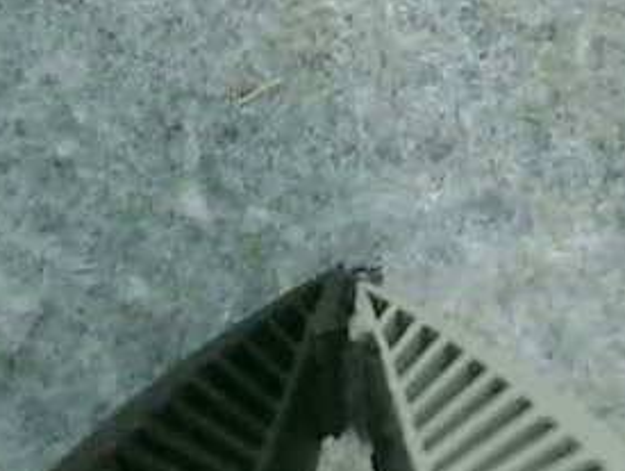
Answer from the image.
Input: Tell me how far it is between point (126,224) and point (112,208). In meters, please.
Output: 0.003
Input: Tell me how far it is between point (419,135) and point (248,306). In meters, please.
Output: 0.032
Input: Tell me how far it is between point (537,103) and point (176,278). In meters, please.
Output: 0.053
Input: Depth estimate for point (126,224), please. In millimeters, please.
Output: 140
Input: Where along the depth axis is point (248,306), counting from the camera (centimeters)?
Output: 13.8
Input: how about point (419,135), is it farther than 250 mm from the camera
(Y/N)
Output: N
